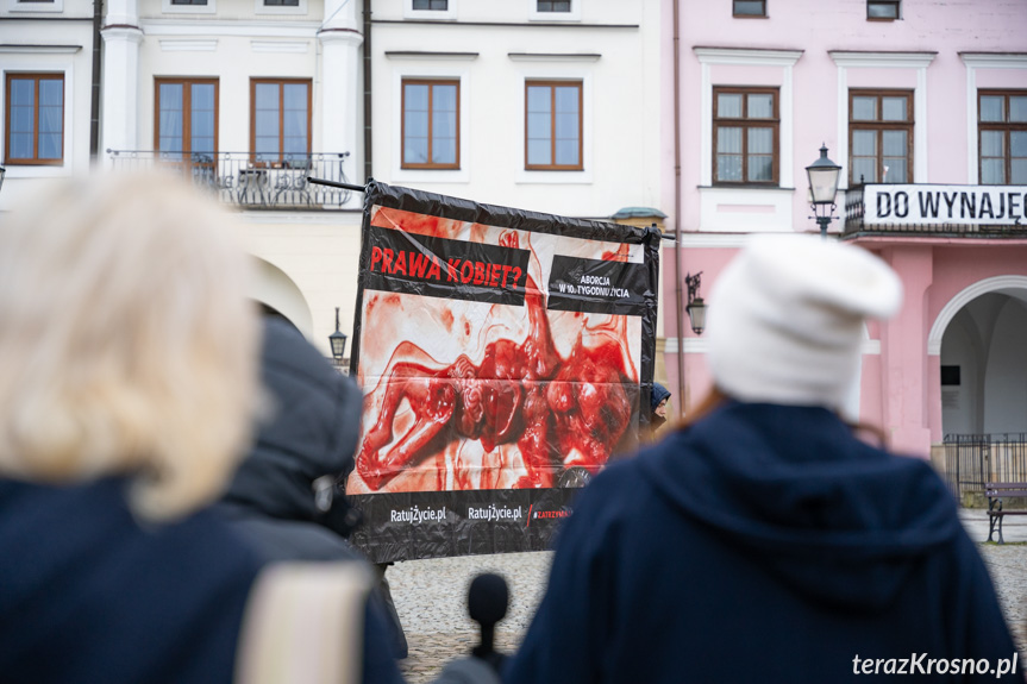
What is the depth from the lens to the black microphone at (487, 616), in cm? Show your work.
Edges: (495, 572), (495, 670)
Actual size across the line of sight ≈ 19.3 cm
Size in the image = 670 - 572 = 98 px
Focal length ≈ 1140 px
Depth = focal length · actual size / size in the image = 1140 · 19.3 / 98 = 224.5 cm
